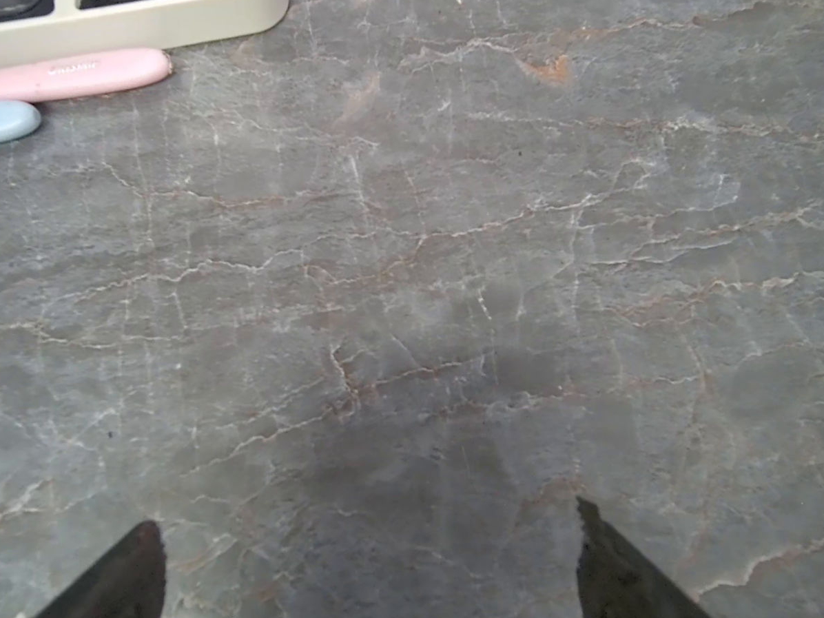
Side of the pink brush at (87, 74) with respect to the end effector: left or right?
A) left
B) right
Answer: A
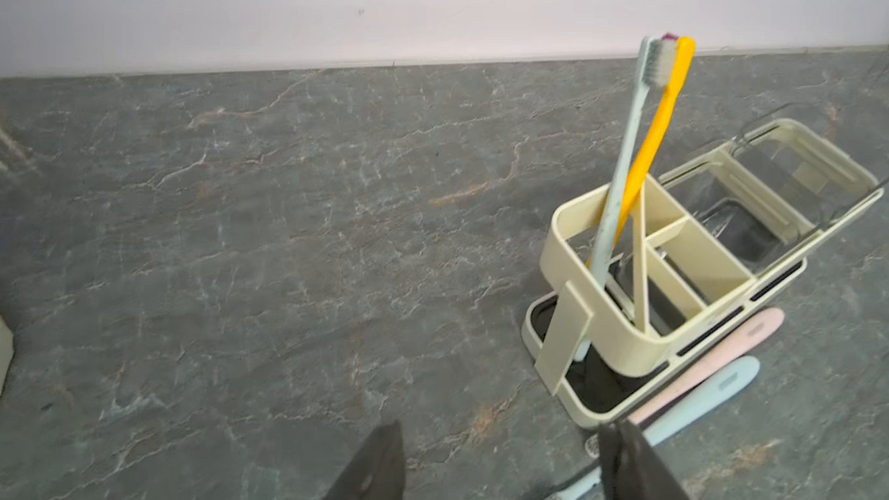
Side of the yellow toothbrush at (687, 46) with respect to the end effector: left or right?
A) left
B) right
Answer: B
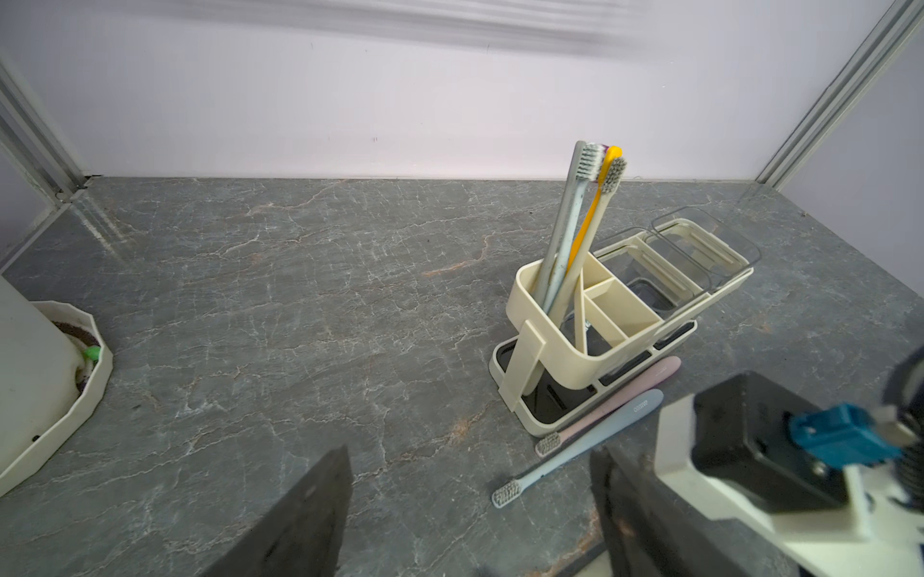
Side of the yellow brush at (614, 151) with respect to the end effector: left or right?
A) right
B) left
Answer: A
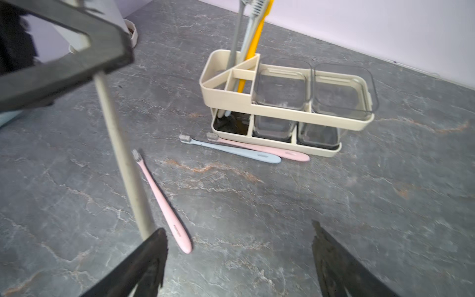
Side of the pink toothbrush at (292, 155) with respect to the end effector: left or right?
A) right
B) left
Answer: A
